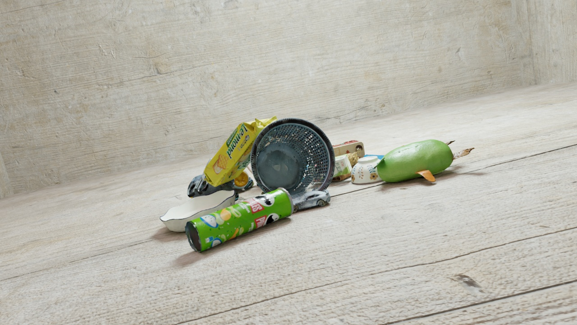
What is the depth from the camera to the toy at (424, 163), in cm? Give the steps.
Edge pixels: (384, 155), (468, 154)
Actual size across the view: about 22.0 cm
Size in pixels = sqrt((468 - 384)^2 + (155 - 154)^2) = 84 px
Focal length: about 410 px
Distance = focal length * actual size / size in pixels = 410 * 22.0 / 84 = 107.4 cm
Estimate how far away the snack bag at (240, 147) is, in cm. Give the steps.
Edge pixels: (266, 118), (212, 186)
Actual size across the view: about 24.7 cm
Size in pixels = sqrt((266 - 212)^2 + (186 - 118)^2) = 87 px
Distance = focal length * actual size / size in pixels = 410 * 24.7 / 87 = 116.4 cm
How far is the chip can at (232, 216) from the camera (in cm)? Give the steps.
Edge pixels: (187, 239), (292, 199)
Actual size across the view: about 24.6 cm
Size in pixels = sqrt((292 - 187)^2 + (239 - 199)^2) = 112 px
Distance = focal length * actual size / size in pixels = 410 * 24.6 / 112 = 90.1 cm
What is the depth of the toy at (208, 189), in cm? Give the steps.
Edge pixels: (187, 188), (233, 180)
Actual size across the view: about 14.7 cm
Size in pixels = sqrt((233 - 187)^2 + (188 - 180)^2) = 47 px
Distance = focal length * actual size / size in pixels = 410 * 14.7 / 47 = 128.2 cm
